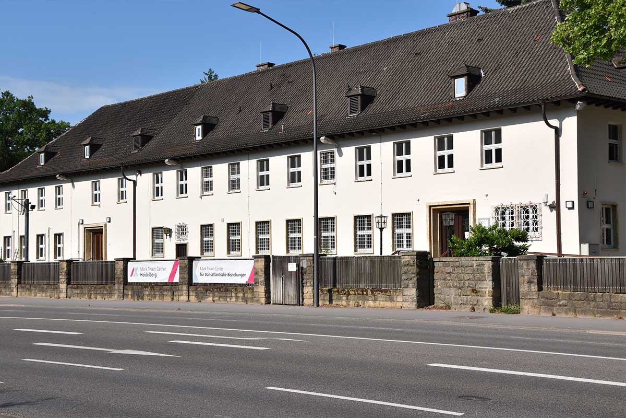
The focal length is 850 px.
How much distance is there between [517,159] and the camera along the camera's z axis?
3158 centimetres

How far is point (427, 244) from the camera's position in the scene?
34156 millimetres

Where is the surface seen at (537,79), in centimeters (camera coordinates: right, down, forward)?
(837, -483, 3170)

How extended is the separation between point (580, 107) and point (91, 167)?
1215 inches

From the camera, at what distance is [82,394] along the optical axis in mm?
9938

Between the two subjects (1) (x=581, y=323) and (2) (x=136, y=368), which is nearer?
(2) (x=136, y=368)

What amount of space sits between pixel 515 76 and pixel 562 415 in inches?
1033

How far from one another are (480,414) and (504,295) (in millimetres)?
16113

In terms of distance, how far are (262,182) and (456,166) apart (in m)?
11.5

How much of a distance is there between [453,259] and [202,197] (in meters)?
22.1

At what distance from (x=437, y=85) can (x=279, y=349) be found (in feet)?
77.8

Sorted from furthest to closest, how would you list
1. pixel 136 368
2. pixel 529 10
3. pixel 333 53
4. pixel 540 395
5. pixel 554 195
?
1. pixel 333 53
2. pixel 529 10
3. pixel 554 195
4. pixel 136 368
5. pixel 540 395

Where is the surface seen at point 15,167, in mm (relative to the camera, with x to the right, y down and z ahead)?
(-20465, -2857, 58562)

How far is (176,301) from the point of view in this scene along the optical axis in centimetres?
3353

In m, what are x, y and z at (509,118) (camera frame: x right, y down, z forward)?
(7.36, -3.36, 31.78)

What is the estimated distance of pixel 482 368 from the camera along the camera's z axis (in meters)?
11.5

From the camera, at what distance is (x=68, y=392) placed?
33.2 ft

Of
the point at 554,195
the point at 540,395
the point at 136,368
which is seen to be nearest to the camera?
the point at 540,395

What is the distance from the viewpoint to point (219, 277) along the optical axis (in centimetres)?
3222

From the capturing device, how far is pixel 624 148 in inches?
1261

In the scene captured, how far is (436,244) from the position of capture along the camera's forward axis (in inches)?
1345

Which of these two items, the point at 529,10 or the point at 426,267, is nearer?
the point at 426,267

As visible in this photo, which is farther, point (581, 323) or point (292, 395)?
point (581, 323)
